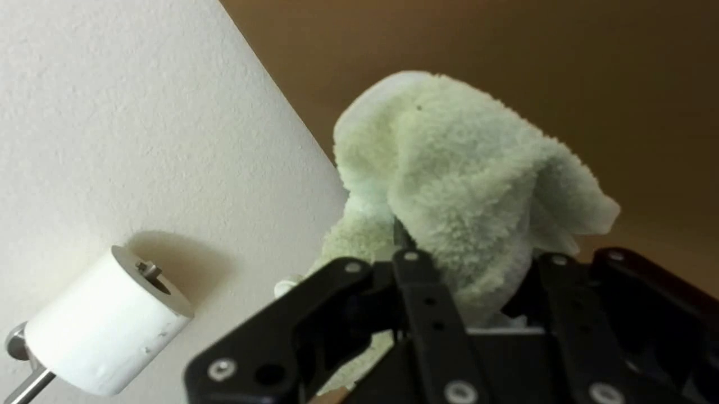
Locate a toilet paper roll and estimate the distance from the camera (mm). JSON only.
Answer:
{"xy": [107, 320], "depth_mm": 399}

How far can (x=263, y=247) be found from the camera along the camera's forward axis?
59.7cm

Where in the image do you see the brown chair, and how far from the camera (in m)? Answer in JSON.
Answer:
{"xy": [646, 111], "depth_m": 0.193}

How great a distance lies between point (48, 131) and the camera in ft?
1.361

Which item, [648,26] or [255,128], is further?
[255,128]

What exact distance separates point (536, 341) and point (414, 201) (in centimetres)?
5.5

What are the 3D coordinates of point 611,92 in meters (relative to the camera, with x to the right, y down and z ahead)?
(0.120, -0.053, 0.198)

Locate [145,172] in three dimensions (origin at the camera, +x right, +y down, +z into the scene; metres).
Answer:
(-0.248, -0.035, 0.474)

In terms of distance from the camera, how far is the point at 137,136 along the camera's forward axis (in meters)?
0.455

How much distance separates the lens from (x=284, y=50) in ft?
1.329

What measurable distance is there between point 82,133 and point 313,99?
24.2 centimetres

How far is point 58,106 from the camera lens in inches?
16.18

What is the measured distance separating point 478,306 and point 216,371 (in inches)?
3.18

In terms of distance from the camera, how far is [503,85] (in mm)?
242

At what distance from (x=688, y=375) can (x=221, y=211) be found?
514mm

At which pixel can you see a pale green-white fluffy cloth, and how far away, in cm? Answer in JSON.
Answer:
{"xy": [466, 169], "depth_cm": 12.8}

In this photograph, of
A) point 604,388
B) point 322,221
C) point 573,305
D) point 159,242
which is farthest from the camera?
point 322,221

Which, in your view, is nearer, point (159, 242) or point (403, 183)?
point (403, 183)

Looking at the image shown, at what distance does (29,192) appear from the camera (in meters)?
0.428

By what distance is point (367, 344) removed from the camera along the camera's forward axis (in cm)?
12.8
